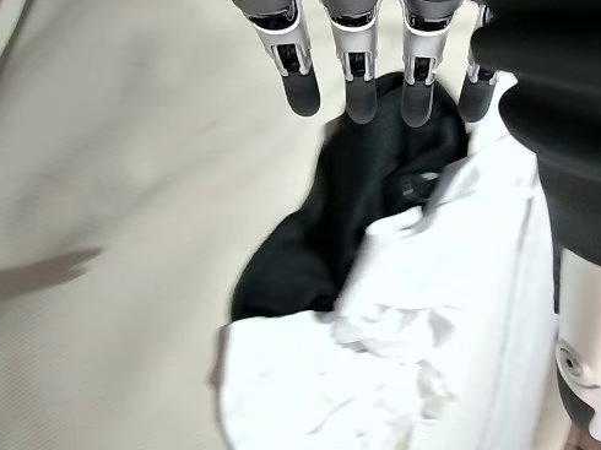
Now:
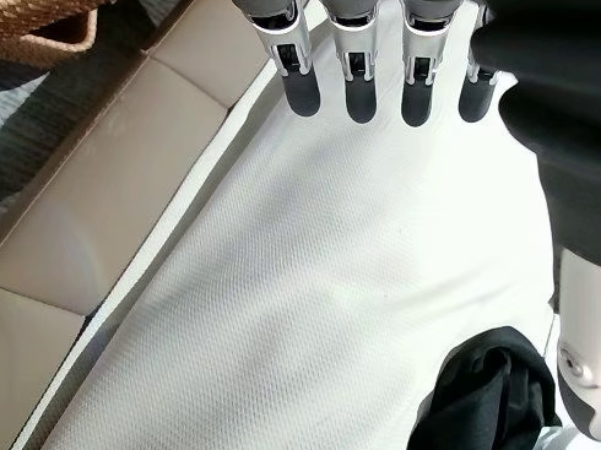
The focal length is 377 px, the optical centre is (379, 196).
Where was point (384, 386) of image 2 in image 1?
[261, 110]
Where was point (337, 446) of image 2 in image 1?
[219, 158]
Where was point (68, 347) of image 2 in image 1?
out of view
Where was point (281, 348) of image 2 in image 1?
[143, 74]
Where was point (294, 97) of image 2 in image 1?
on the gripper
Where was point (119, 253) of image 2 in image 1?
out of view
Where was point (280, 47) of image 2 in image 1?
on the gripper
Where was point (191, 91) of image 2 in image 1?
out of view
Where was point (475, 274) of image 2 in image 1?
hidden
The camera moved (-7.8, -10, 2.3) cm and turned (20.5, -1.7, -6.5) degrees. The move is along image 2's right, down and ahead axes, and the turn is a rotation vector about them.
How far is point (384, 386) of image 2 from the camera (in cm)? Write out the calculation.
In image 1: (261, 110)
Lens distortion: small
With the camera's turn undone = (261, 110) rotated by (-20.5, 1.7, 6.5) degrees = (278, 235)
Disparity in y = 235 - 386 = -151 px
Pixels from centre = 235 - 196 = 39 px
Depth = (focal length × move down - pixels from centre × move ahead) / disparity = (377 × (-10) - 39 × 2.3) / (-151) = (-3770 - 89.7) / (-151) = -3859.7 / (-151) = 25.6 cm
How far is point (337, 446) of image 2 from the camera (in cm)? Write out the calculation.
In image 1: (219, 158)
Lens distortion: small
With the camera's turn undone = (219, 158) rotated by (-20.5, 1.7, 6.5) degrees = (227, 277)
Disparity in y = 277 - 446 = -169 px
Pixels from centre = 277 - 196 = 81 px
Depth = (focal length × move down - pixels from centre × move ahead) / disparity = (377 × (-10) - 81 × 2.3) / (-169) = (-3770 - 186.3) / (-169) = -3956.3 / (-169) = 23.4 cm
